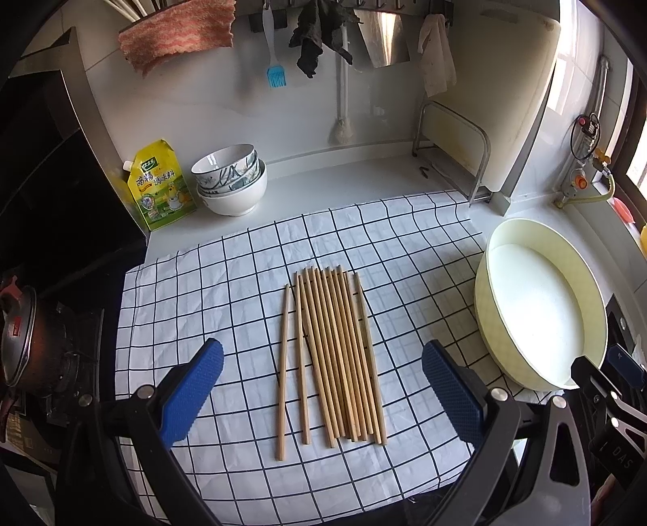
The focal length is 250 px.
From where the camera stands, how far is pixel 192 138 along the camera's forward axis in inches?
15.11

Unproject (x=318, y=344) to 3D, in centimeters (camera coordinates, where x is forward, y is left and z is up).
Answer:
(29.9, 0.5, -9.2)

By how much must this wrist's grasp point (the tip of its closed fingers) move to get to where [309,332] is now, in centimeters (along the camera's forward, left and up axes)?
(17.9, 1.7, -4.4)

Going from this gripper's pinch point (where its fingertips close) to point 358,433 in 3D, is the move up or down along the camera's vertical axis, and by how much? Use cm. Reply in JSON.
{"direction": "down", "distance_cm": 14.7}

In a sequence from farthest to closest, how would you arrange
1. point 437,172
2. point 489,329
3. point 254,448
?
point 437,172
point 489,329
point 254,448

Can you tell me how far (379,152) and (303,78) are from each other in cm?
25.6

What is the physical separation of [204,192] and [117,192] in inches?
7.59

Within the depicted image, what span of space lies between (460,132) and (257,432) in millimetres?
600

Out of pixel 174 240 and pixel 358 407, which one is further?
pixel 174 240

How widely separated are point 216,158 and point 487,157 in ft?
1.648

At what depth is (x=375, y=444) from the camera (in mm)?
228

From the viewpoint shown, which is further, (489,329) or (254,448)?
(489,329)

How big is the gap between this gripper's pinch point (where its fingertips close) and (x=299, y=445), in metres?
0.193

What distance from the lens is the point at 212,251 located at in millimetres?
386

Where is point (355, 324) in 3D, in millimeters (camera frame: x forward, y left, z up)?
(313, -42, -69)

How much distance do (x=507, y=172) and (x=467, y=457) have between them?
0.451m

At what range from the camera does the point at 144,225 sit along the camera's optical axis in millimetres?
428

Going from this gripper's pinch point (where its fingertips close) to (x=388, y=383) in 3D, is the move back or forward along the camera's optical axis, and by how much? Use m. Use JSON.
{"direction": "forward", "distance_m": 0.140}

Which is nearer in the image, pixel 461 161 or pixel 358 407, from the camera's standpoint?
pixel 358 407

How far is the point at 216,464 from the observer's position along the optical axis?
0.691 ft

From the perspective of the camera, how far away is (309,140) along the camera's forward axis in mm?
479

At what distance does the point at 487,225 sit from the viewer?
411mm

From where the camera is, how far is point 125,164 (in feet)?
1.130

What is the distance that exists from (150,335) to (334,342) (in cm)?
28.5

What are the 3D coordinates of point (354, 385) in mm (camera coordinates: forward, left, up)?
(268, -37, -134)

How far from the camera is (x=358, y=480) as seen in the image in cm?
20.0

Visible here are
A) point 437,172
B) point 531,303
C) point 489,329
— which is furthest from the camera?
point 437,172
